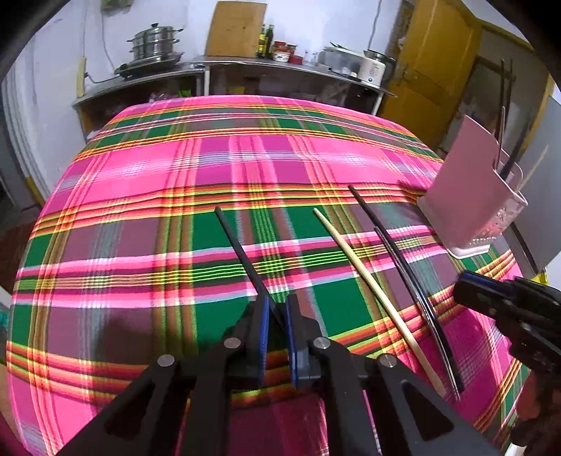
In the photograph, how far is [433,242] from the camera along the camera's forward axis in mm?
196

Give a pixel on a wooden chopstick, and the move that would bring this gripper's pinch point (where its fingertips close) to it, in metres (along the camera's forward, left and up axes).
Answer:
[368, 274], offset (0.023, -0.070, 0.013)

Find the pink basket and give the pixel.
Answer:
(466, 182)

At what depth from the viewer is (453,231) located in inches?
7.38

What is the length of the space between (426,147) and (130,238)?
0.639m

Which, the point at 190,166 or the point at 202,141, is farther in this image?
the point at 202,141

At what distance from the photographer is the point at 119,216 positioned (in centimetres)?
14.9

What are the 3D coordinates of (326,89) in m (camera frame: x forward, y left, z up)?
(1.190, -0.339, 1.087)

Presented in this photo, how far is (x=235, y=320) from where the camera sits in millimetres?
123

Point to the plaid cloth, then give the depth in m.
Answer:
(140, 246), 0.139 m

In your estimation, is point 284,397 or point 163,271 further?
point 163,271

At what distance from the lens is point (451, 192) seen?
18.3cm

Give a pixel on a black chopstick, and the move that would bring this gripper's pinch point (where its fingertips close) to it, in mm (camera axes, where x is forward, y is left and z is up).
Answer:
(242, 253), offset (21, 25, 29)

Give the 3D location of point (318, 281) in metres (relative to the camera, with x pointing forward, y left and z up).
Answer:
(0.148, -0.028, -0.025)

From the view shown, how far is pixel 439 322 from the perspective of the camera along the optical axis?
0.456 ft

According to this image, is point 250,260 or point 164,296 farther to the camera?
point 250,260

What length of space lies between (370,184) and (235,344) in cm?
22.6

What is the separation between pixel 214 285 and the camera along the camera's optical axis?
0.440 feet

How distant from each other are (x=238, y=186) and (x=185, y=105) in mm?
290

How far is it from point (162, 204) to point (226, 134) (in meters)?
0.142

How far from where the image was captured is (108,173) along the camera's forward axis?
17.9 centimetres
